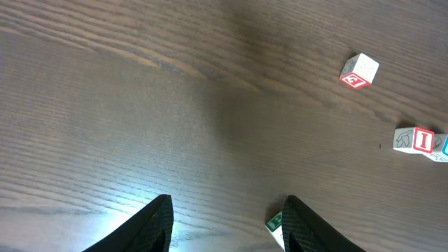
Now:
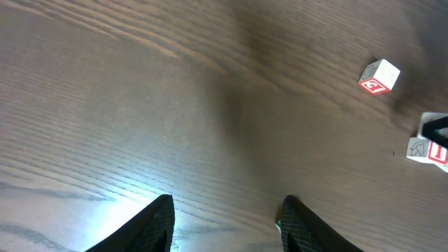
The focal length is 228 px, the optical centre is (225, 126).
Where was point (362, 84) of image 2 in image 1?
[343, 79]
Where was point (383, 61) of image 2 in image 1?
[361, 55]
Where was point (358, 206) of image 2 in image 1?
[348, 201]
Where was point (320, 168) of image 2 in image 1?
[307, 166]
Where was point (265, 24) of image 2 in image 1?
[242, 27]
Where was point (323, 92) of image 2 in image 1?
[305, 90]
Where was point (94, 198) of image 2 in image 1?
[81, 212]
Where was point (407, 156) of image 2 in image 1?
[394, 148]
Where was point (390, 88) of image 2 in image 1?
[370, 81]
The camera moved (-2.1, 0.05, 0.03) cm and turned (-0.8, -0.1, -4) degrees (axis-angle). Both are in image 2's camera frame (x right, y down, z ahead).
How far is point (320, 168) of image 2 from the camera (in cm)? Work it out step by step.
Same point in image 1: (307, 166)
Lens distortion: small
Without the rotation = (307, 166) rotated by (0.8, 0.1, 4) degrees = (304, 168)
Shift in x = 304 - 320 = -16 px
Pixels from centre = 304 - 225 = 79 px
Depth = (focal length * move right - pixels from centre * move ahead) / shift = (228 * (-2.1) - 79 * 0.03) / (-16) = (-478.8 - 2.37) / (-16) = -481.17 / (-16) = 30.1 cm
